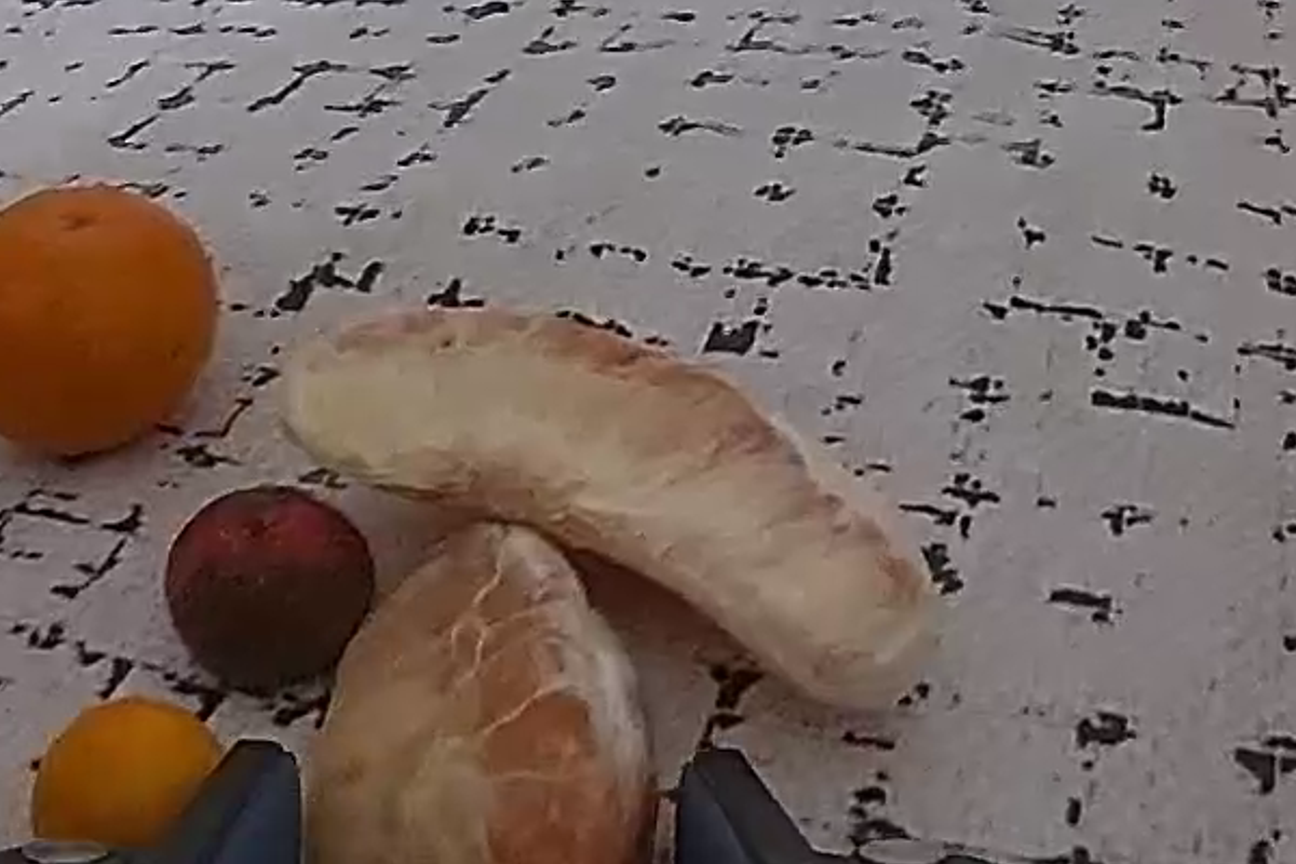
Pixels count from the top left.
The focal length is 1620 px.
Input: Moving the small orange fruit @ [130, 761] which way, left or right, would make it less off-centre in the picture?
Output: right
Input: Suppose the small orange fruit @ [130, 761] gets bumped rightward in the photo. Does that move it toward the centre?
Output: yes
